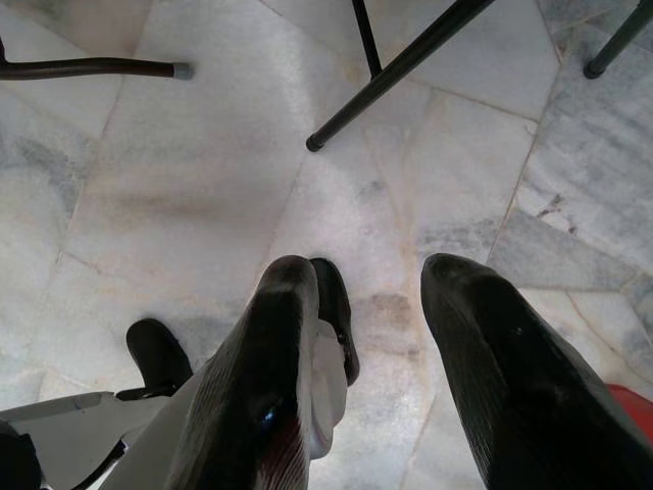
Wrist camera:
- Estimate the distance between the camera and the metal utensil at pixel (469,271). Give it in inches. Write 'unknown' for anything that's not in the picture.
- unknown
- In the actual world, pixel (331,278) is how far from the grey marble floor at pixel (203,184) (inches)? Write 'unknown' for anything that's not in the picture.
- 10.0 inches
